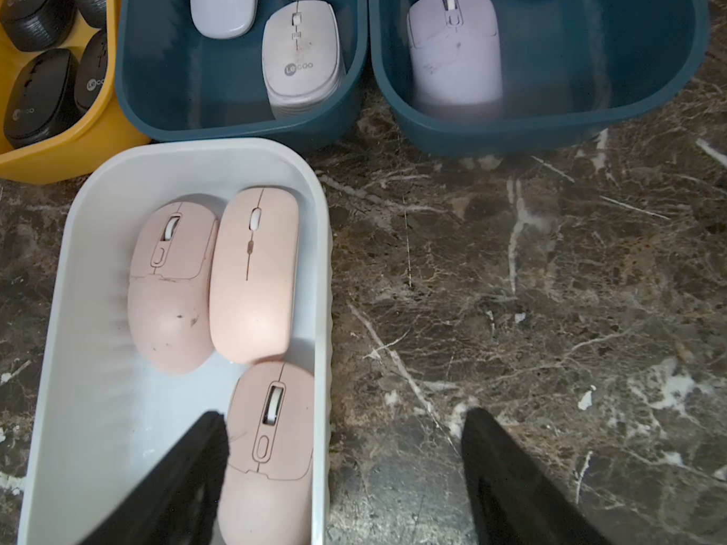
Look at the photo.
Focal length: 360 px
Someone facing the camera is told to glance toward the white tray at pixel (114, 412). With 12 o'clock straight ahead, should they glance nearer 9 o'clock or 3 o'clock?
3 o'clock
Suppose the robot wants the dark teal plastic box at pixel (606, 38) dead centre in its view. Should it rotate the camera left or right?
right
